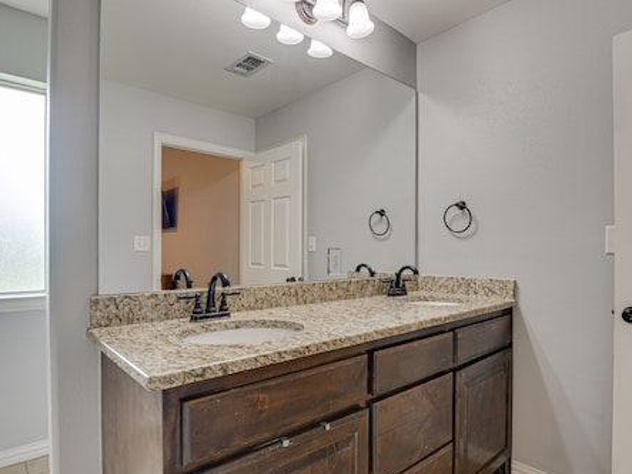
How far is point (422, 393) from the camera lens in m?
1.36

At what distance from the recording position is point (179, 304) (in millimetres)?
1351

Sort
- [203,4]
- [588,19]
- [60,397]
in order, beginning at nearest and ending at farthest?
1. [60,397]
2. [203,4]
3. [588,19]

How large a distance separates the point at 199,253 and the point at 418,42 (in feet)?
6.11

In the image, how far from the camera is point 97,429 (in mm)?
1170

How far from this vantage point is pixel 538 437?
186cm

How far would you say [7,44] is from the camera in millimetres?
1926

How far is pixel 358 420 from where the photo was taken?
1.13 metres

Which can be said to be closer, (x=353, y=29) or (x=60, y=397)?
(x=60, y=397)

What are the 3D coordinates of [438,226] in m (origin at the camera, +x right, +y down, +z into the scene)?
(0.70, -0.06, 2.22)

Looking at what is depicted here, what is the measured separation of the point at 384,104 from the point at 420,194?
1.84 ft

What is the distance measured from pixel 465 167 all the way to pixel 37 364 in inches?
102

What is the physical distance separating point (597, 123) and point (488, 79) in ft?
1.89

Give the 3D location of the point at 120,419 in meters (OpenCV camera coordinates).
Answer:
(-0.55, 0.51, 1.03)

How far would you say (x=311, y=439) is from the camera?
1.00 m

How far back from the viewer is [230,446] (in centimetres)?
86

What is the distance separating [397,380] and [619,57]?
1.52 metres

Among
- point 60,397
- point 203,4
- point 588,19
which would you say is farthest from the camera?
point 588,19

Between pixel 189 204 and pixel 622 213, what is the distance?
1.69 m

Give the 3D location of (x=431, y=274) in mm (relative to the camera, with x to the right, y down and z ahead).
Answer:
(671, 225, 2246)

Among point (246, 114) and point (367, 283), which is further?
point (367, 283)

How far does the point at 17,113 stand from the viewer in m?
2.04

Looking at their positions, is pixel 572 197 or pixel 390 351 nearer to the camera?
pixel 390 351
